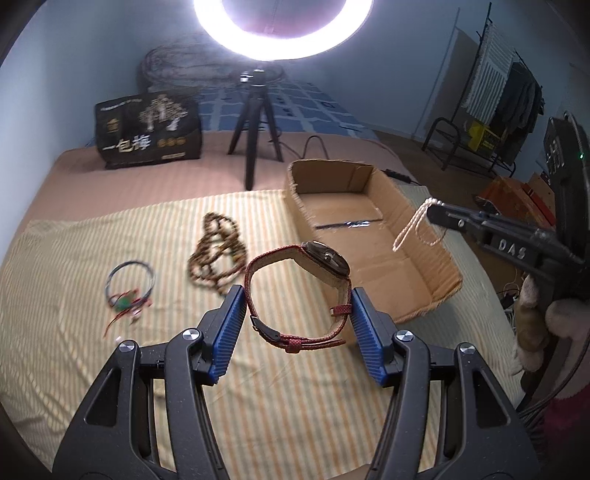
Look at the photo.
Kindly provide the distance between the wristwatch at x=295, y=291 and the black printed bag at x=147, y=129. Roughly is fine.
I'd say 396 mm.
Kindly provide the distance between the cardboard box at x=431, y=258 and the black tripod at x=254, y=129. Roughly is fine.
I'd say 336 mm.
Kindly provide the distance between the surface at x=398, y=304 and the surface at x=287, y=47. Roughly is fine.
I'd say 388 mm.
